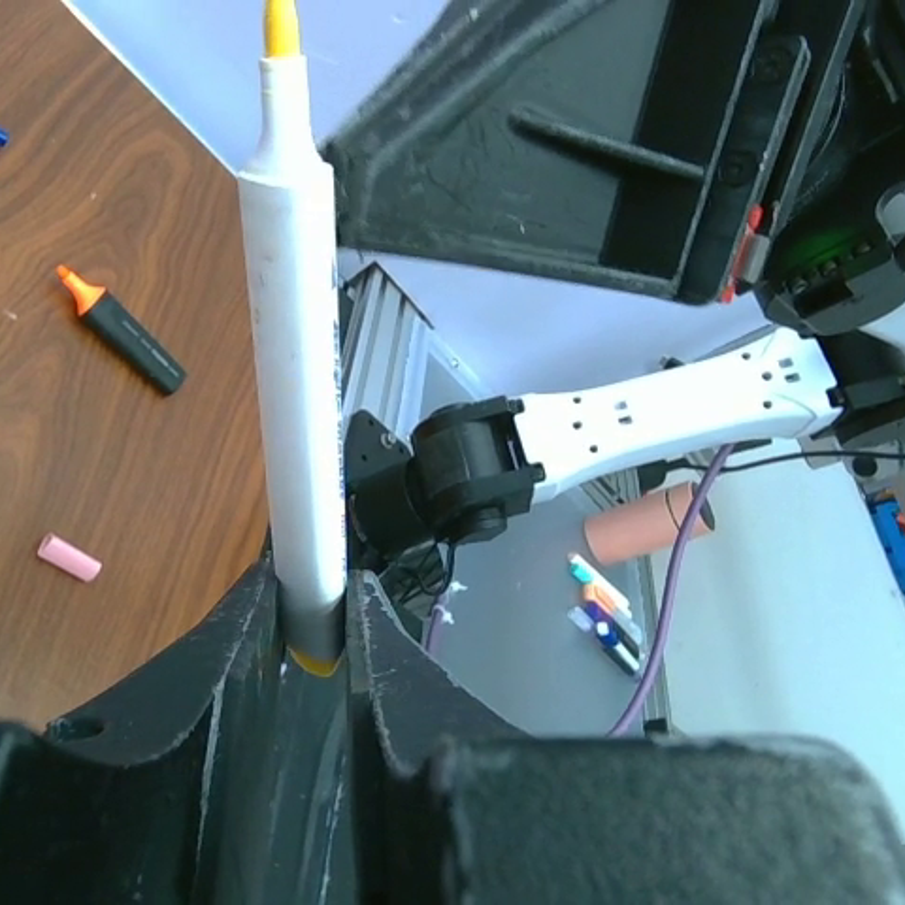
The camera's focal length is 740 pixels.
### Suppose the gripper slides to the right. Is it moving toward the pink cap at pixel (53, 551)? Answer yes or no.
no

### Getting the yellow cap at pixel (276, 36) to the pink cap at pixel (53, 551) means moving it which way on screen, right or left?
left

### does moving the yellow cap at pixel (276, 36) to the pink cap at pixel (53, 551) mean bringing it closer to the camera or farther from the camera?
farther

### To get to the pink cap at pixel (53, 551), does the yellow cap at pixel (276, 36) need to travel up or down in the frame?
down

